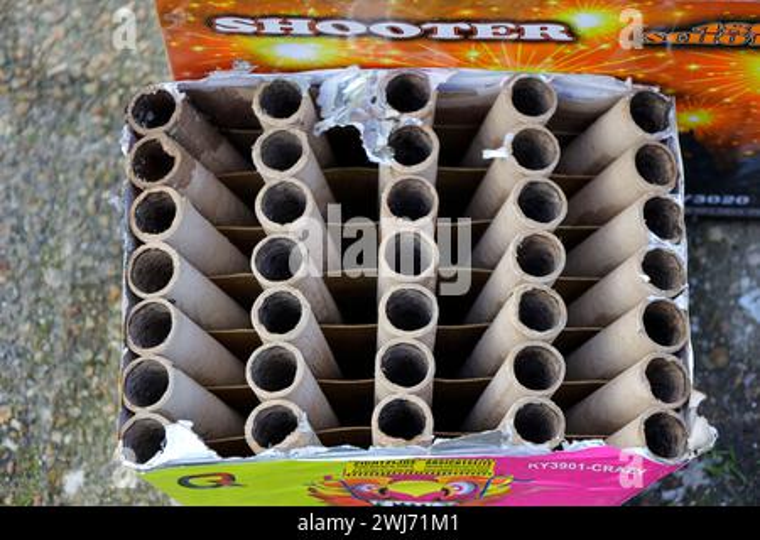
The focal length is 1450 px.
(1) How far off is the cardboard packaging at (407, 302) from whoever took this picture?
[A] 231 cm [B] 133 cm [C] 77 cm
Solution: [C]
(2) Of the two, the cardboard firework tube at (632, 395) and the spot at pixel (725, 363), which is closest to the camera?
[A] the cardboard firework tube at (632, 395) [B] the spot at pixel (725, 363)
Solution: [A]
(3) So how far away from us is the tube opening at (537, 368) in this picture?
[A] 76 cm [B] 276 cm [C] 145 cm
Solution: [A]
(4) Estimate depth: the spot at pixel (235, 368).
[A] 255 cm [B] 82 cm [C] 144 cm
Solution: [B]
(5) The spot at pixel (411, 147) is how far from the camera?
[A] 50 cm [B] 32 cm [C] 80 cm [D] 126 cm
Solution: [C]
